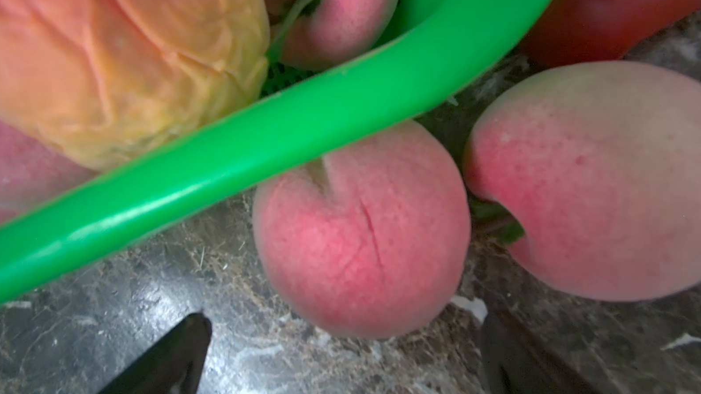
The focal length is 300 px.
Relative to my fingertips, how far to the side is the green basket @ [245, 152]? left by 2.0 centimeters
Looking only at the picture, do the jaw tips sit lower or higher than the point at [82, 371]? higher
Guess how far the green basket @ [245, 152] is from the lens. about 5.8 centimeters
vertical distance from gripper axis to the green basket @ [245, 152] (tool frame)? up by 6.3 centimeters
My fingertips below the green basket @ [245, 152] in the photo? yes
